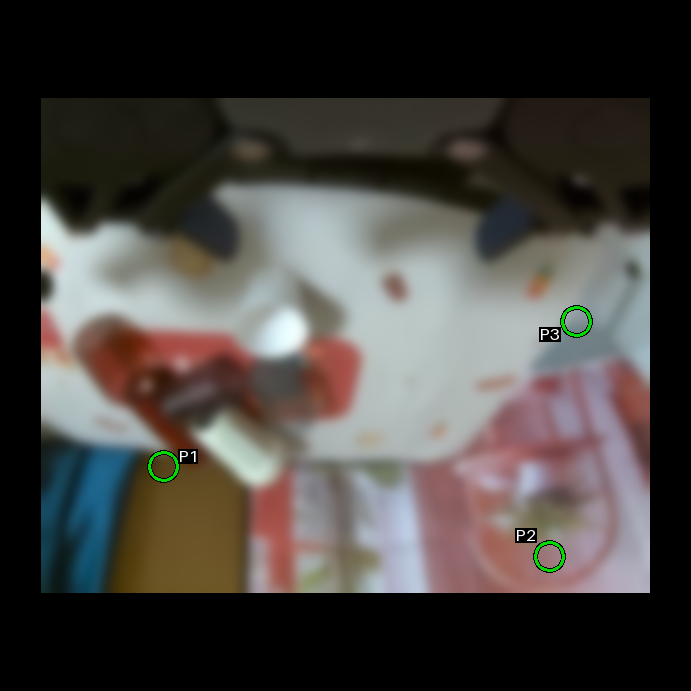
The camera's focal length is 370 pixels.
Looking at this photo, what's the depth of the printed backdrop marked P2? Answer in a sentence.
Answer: The printed backdrop marked P2 is at a depth of 62.7 centimetres.
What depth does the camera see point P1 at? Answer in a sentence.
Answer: The distance between the lens and point P1 is 66.3 centimetres.
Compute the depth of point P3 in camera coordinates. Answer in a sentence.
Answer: The image puts point P3 at a depth of 109.3 centimetres.
